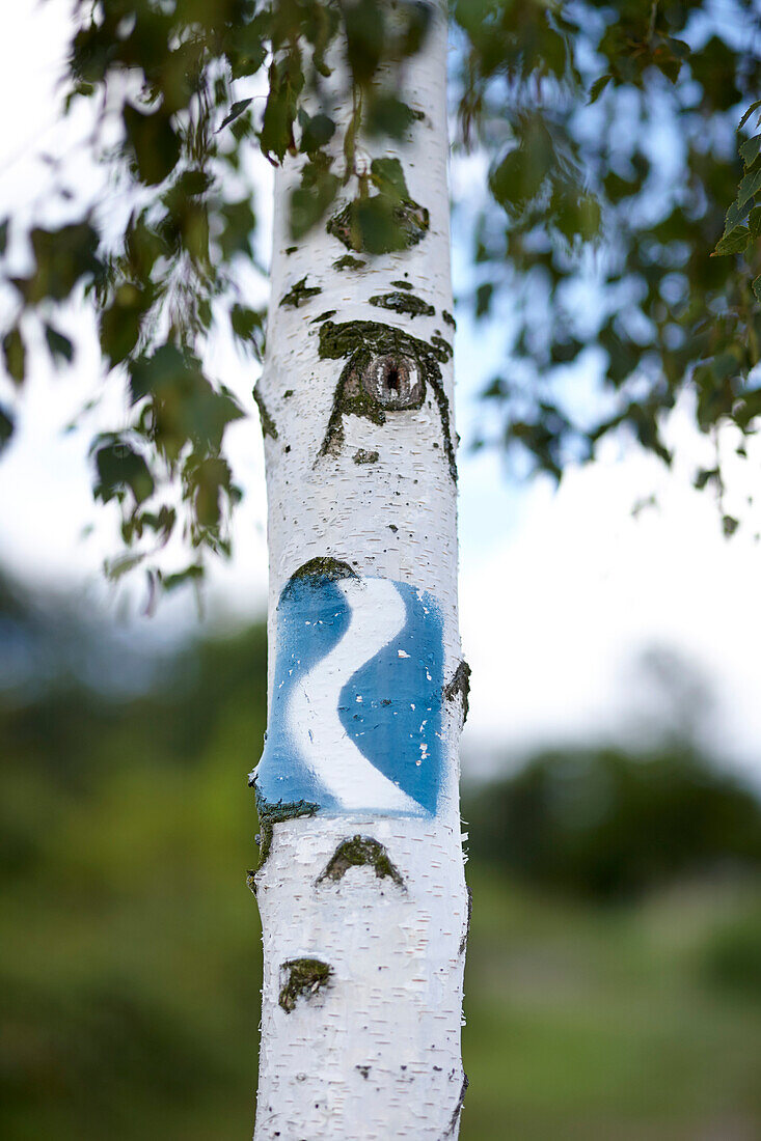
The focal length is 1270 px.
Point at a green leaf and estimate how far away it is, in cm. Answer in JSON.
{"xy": [181, 401], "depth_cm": 67.3}
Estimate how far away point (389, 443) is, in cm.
82.1
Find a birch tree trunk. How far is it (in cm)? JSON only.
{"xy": [364, 671], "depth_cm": 77.5}
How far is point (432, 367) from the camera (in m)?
0.854
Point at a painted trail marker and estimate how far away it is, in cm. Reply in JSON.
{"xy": [354, 698], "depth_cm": 77.0}
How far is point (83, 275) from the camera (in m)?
0.787
